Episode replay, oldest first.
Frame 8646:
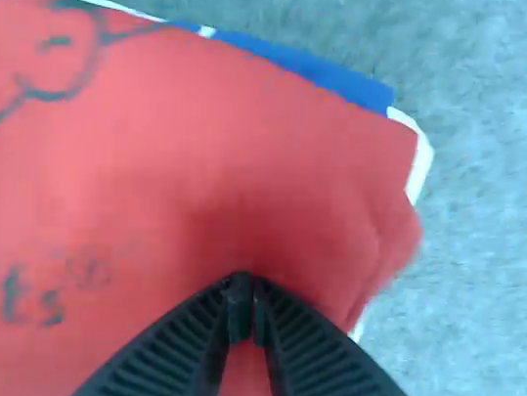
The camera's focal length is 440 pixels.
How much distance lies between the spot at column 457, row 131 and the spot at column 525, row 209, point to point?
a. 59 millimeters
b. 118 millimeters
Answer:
a.
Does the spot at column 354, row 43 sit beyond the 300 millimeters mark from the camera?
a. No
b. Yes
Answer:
a.
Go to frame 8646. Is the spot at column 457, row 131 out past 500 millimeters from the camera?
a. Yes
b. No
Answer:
b.
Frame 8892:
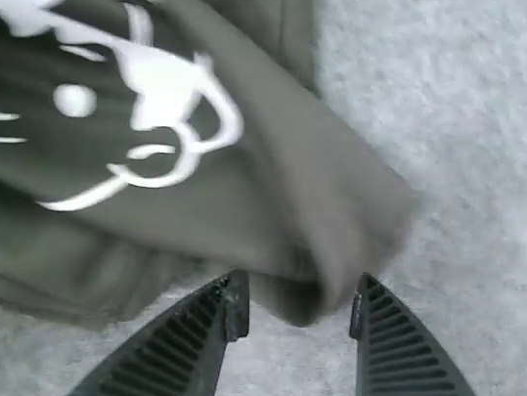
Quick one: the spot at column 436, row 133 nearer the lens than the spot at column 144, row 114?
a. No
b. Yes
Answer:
a.
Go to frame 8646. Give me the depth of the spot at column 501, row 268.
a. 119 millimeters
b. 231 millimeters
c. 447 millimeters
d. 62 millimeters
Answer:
b.
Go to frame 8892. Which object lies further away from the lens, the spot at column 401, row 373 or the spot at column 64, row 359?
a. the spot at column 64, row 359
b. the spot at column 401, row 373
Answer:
a.
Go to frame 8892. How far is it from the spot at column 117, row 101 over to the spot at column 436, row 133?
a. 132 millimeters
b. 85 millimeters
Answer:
a.
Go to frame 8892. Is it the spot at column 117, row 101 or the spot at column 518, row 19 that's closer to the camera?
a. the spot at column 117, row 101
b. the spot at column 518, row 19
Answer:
a.
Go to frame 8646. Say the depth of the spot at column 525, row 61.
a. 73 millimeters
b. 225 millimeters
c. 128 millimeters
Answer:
b.
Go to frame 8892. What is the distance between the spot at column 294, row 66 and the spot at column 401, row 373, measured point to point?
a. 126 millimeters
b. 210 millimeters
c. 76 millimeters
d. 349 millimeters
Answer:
a.
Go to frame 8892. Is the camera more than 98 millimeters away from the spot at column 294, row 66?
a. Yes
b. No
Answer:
a.
